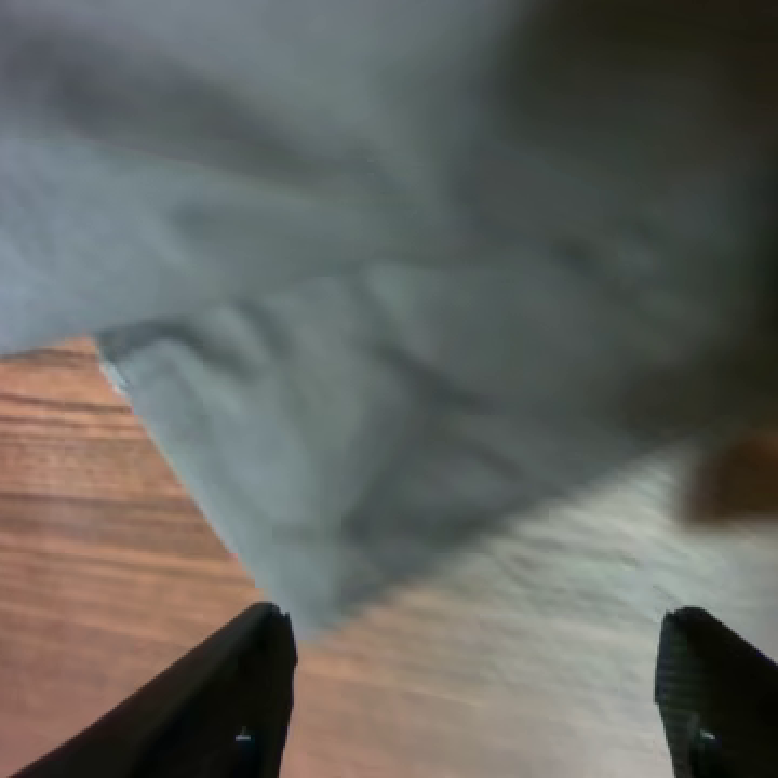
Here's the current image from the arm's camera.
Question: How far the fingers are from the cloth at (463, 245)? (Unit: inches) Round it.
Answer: Measured from the fingertips, the cloth at (463, 245) is 2 in away.

